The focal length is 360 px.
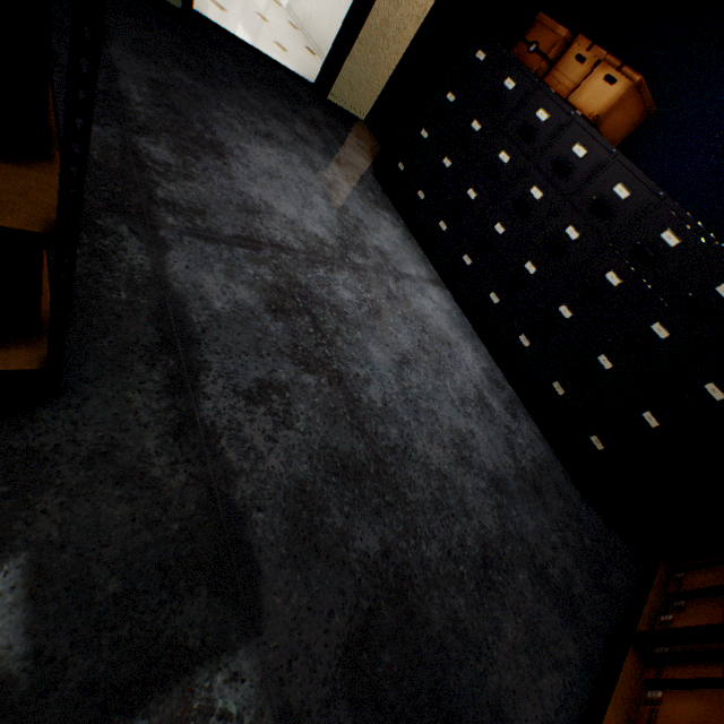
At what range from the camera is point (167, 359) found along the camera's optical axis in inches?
47.3

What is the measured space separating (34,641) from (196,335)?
89 cm

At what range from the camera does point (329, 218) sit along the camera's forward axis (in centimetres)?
248

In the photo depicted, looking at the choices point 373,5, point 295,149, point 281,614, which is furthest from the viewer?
point 373,5

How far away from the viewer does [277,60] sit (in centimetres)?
391

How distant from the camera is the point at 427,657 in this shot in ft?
3.73

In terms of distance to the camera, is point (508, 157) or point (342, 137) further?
point (342, 137)

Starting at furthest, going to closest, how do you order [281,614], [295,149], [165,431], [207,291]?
1. [295,149]
2. [207,291]
3. [165,431]
4. [281,614]

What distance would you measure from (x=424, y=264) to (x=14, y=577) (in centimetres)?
289

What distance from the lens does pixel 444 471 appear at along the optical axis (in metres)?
1.69

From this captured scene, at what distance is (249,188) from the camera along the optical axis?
6.89 feet

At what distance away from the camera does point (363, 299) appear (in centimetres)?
214

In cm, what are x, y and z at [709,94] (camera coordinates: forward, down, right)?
(235, -174, 226)

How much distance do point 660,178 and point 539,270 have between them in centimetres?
110

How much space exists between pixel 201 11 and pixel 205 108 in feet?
6.51

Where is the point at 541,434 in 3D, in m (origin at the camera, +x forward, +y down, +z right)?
(2.48, 0.50, 1.23)

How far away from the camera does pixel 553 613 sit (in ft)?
5.16

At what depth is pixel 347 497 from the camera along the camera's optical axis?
51.3 inches

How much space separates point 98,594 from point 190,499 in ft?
0.87

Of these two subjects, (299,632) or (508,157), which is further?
(508,157)

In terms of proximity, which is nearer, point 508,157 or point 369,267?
point 369,267

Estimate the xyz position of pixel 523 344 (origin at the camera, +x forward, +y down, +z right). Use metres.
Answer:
(2.57, -0.12, 1.14)

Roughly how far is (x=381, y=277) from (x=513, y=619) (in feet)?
6.33
